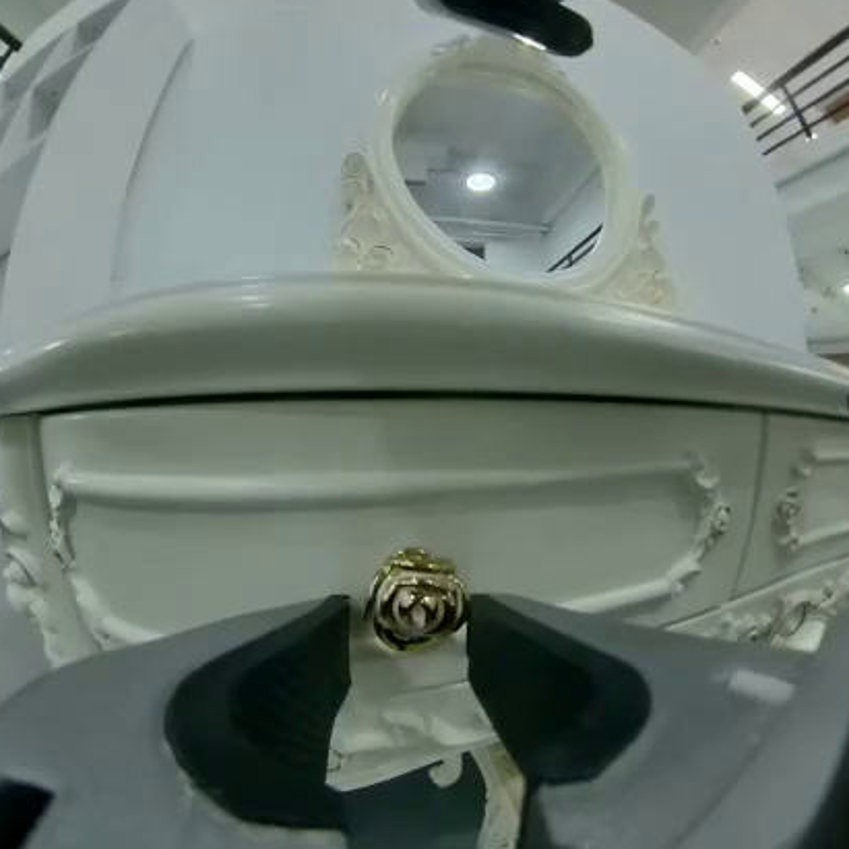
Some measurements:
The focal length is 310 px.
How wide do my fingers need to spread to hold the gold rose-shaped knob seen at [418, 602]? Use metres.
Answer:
My estimate is 0.033 m.
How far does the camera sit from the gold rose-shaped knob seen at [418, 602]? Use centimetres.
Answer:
About 9.5 cm from the camera.
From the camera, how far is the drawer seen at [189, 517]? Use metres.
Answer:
I'd estimate 0.099 m.
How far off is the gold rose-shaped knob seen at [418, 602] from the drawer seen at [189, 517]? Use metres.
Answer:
Around 0.087 m, point to point.
